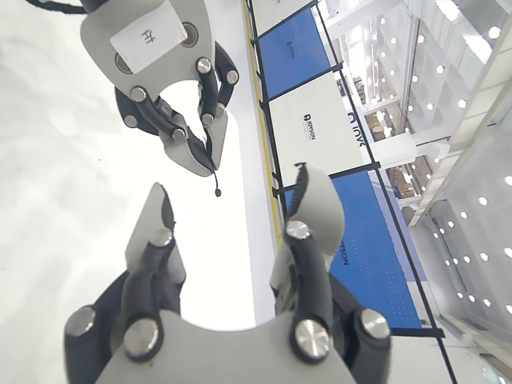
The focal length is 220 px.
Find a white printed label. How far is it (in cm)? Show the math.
Position in the image: (142, 43)
Edges: (121, 56), (179, 17)
Apparent size = √((179 - 121)² + (56 - 17)²) = 70 px
Actual size ≈ 3.9 cm
Distance = focal length × actual size / apparent size = 220 × 3.9 / 70 = 12.3 cm
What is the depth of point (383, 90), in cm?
493.7
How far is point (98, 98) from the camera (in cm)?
29.0
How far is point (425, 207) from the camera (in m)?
4.92
